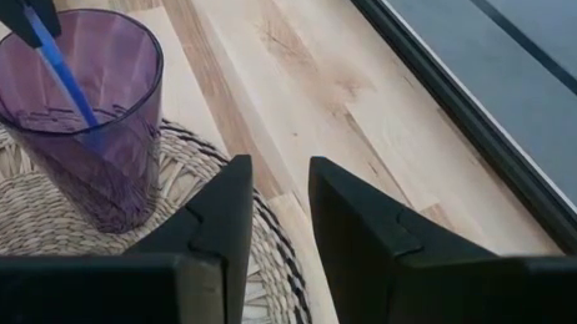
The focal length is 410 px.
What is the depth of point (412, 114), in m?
0.401
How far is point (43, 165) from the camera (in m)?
0.210
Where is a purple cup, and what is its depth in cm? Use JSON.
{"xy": [99, 158], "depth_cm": 20.2}
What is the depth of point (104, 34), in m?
0.236
